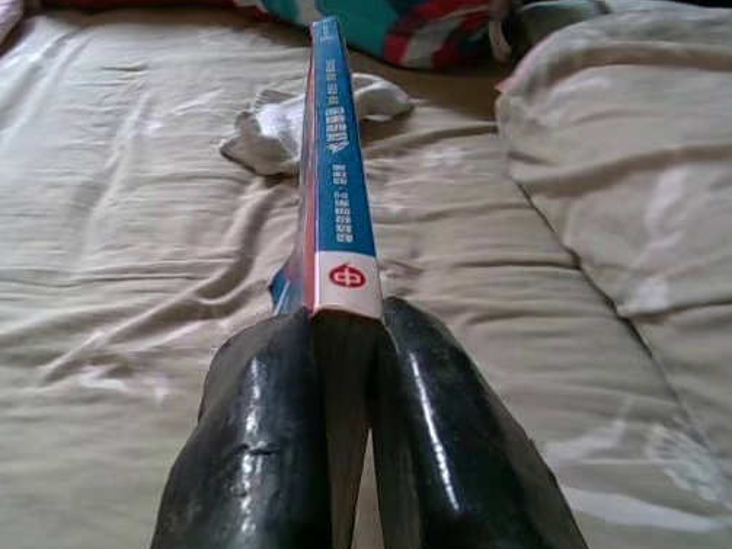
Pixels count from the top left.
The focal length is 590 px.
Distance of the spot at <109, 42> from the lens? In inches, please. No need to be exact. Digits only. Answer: 33
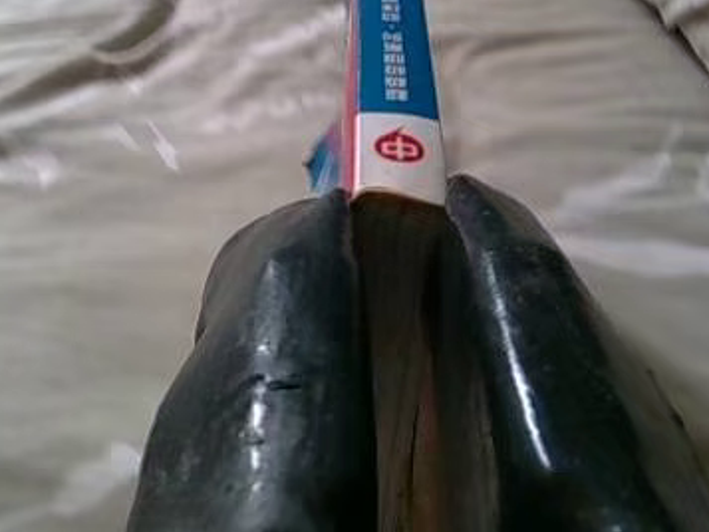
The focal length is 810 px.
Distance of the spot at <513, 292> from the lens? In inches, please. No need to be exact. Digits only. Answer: 3
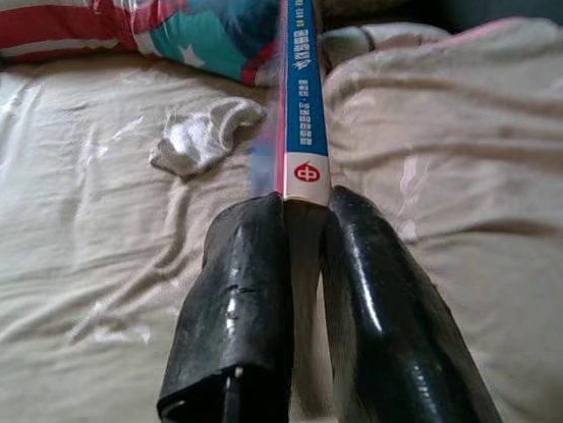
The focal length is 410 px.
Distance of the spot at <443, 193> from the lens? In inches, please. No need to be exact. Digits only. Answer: 16
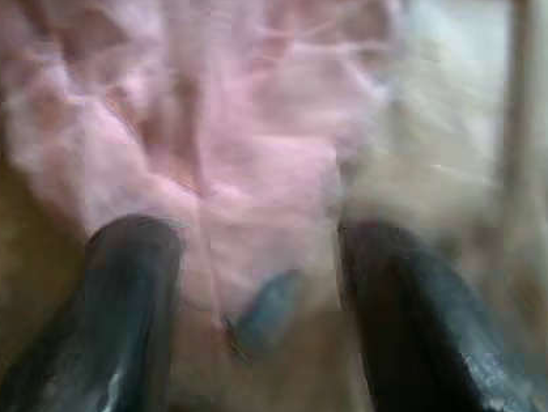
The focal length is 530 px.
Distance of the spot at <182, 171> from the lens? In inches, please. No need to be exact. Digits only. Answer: 9
